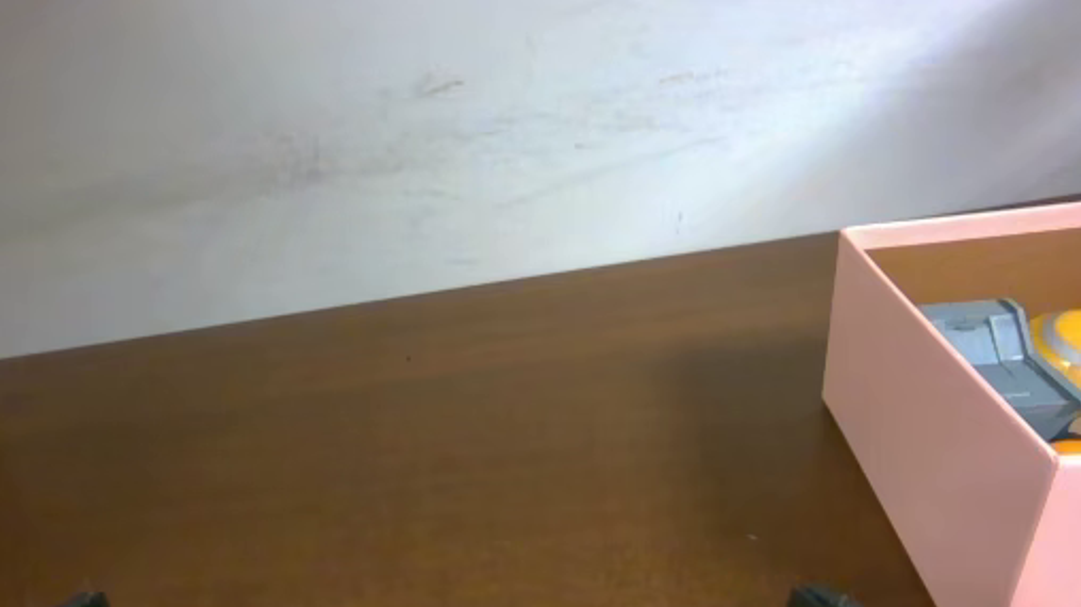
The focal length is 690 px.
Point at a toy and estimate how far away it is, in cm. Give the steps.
Position in the image: (982, 326)
Opposite edges: (964, 303), (1074, 419)
Size in the image = sqrt((1074 - 964)^2 + (419 - 303)^2) = 160 px
Real size: about 6.4 cm
Depth = focal length * real size / size in the image = 690 * 6.4 / 160 = 27.6 cm
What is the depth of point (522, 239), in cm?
60.2
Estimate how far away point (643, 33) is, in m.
0.519
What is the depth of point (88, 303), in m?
0.643
